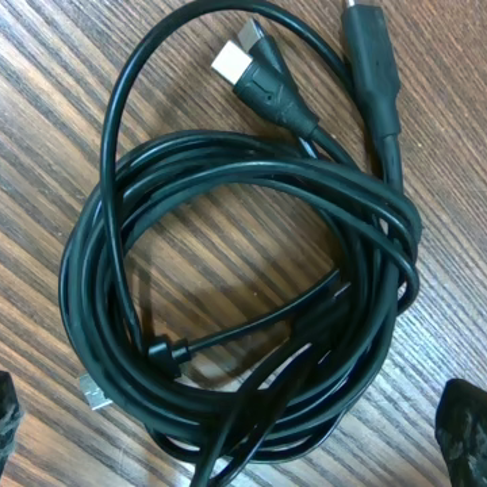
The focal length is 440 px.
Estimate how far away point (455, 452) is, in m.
0.089
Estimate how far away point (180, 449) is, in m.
0.140
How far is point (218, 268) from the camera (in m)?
0.135
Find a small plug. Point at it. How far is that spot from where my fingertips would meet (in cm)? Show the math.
Where the fingertips would meet: pixel (227, 399), depth ≈ 9.5 cm
Small plug: pixel (265, 89), depth ≈ 11.4 cm
Ahead = object depth - fingertip depth = 11.4 - 9.5 = 1.9 cm
Right of the fingertips ≈ 1.0 cm
Down from the fingertips ≈ -7.4 cm
Straight-line distance = √(ahead² + right² + down²) = √(1.9² + 1.0² + (-7.4)²) = 7.7 cm
